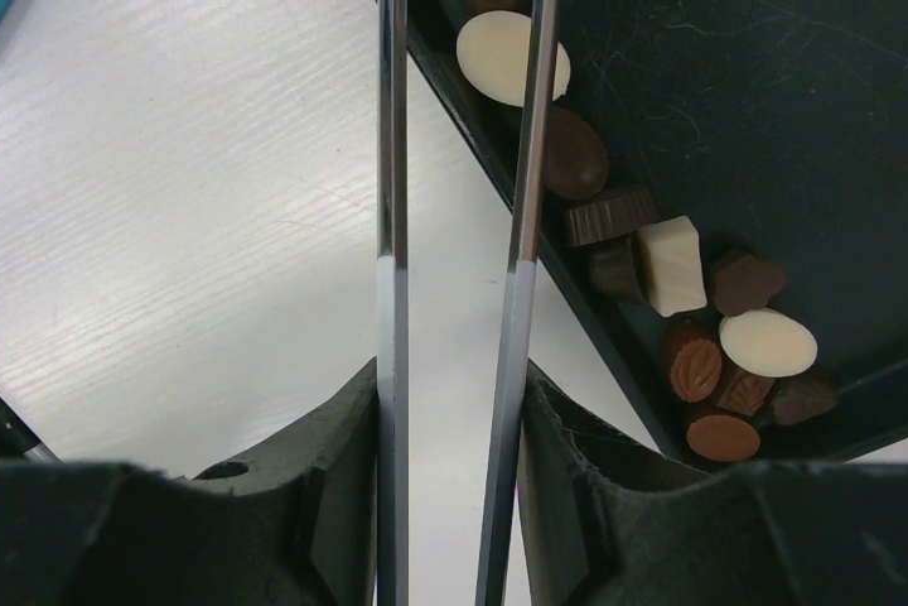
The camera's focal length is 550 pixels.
Right or left: which way to slide the gripper toward the black tray at (795, 114)? Return JSON.
Answer: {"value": "right"}
Looking at the image, how far left or right of the fingertips is the dark chocolate at (621, 211) (mm)? Return JSON. Count right as positive.
Answer: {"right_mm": 61}
What distance along the pointing axis separates the jaws from the black tray at (795, 114) (mm)? Return JSON.
Answer: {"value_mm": 98}
How far away along the pointing direction is the dark chocolate at (621, 211) from the gripper fingertips (mm)? Return JSON.
Answer: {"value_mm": 68}
